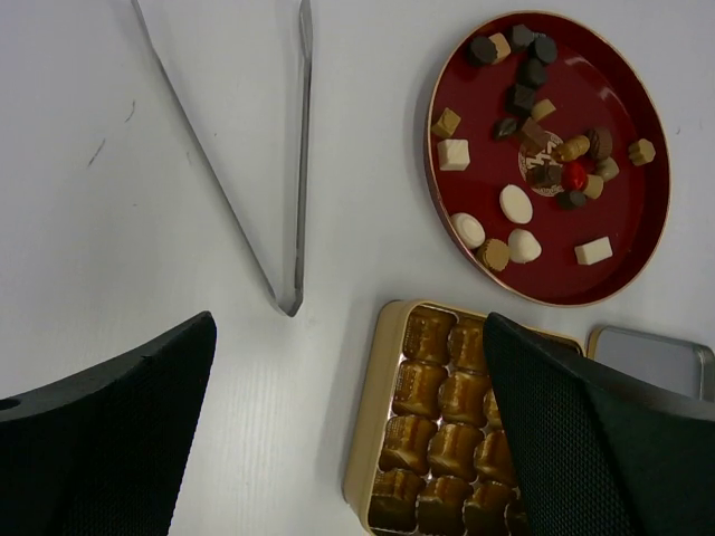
### Could you tell me the width of the white block at (453, 151)?
(A) 28 millimetres
(B) 14 millimetres
(A) 28 millimetres

